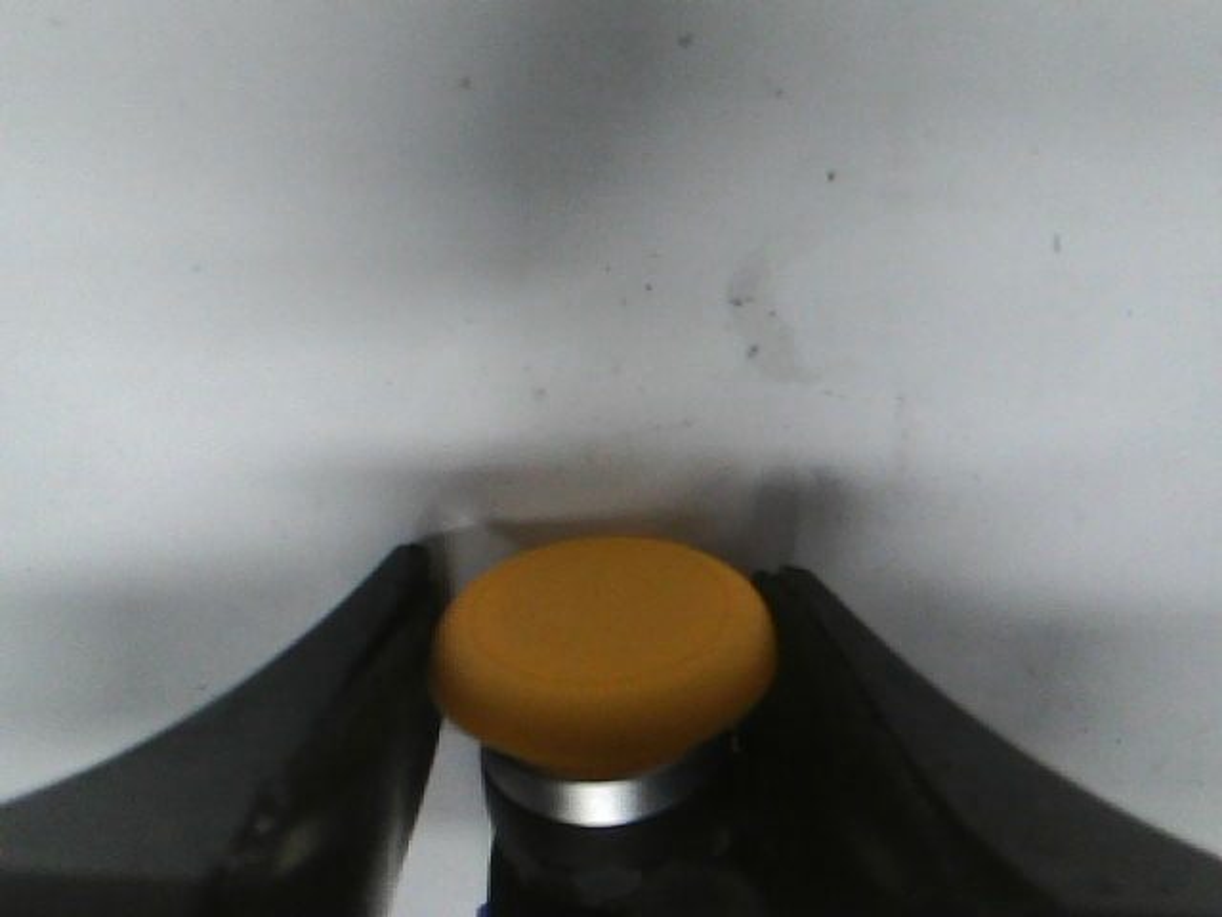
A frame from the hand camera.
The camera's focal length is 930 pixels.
**Question:** Judging by the image, how wide do you think the button is? In metres, please. Leave out the unit.
**Answer:** 0.036

**Question:** From this vantage point, how far off is the button? In metres, please. Leave out the unit.
**Answer:** 0.094

